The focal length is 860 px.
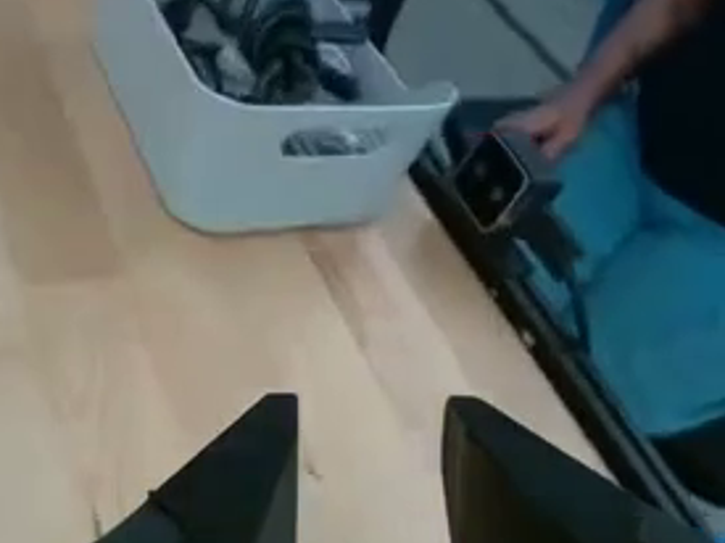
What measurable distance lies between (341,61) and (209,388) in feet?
0.71

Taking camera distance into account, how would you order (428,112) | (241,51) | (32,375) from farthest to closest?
(241,51) → (428,112) → (32,375)

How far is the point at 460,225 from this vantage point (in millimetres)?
488

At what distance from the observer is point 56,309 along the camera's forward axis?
1.121ft

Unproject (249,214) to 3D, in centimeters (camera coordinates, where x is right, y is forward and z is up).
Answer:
(-5.6, 41.0, 2.7)

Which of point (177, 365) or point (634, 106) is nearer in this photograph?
point (177, 365)

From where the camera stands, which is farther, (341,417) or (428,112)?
(428,112)

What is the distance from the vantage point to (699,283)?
83.2 centimetres

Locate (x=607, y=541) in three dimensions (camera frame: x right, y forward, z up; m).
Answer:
(0.019, 0.068, -0.021)

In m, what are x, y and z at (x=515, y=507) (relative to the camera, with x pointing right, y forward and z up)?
(0.013, 0.077, -0.021)

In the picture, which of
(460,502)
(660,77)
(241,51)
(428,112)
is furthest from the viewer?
(660,77)

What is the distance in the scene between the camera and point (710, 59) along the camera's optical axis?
898 mm

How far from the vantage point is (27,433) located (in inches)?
11.79

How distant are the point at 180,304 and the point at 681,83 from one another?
71.6 cm

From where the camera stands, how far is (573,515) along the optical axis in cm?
7.2

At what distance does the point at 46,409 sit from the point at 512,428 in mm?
256

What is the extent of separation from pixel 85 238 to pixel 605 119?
686 millimetres

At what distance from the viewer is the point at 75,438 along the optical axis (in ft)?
1.00

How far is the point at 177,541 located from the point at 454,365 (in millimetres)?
353

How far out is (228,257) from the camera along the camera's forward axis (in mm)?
401

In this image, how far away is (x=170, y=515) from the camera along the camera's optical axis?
70 millimetres

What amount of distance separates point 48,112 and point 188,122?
0.11 meters

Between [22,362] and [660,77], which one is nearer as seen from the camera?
[22,362]
